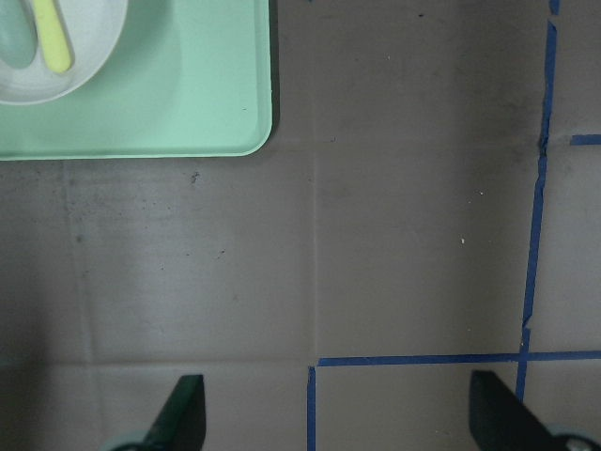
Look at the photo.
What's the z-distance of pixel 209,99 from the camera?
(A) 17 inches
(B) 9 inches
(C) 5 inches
(A) 17 inches
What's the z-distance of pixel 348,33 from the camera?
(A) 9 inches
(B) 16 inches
(B) 16 inches
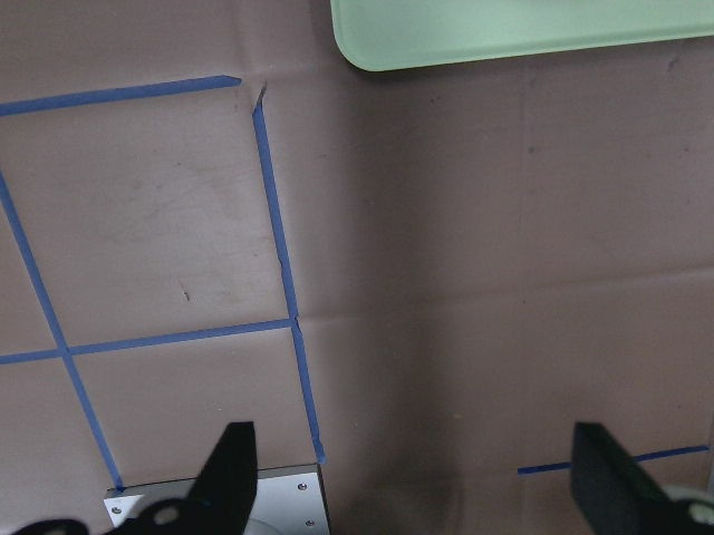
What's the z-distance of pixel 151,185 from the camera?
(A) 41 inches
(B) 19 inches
(B) 19 inches
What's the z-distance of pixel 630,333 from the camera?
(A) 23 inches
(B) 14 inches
(A) 23 inches
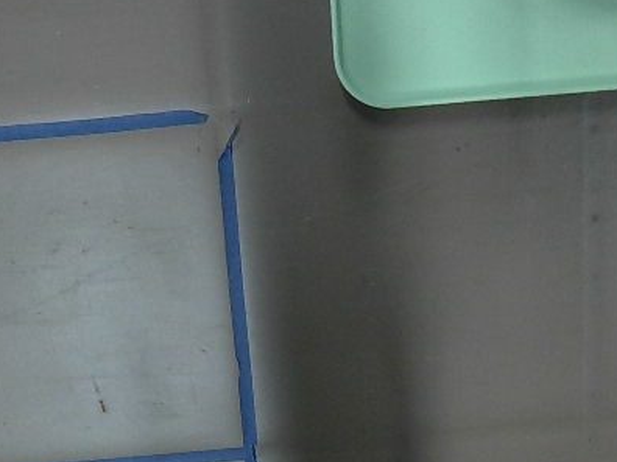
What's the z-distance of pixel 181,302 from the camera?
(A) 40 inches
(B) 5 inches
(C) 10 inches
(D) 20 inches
(D) 20 inches
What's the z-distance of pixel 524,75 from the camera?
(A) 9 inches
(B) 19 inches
(B) 19 inches
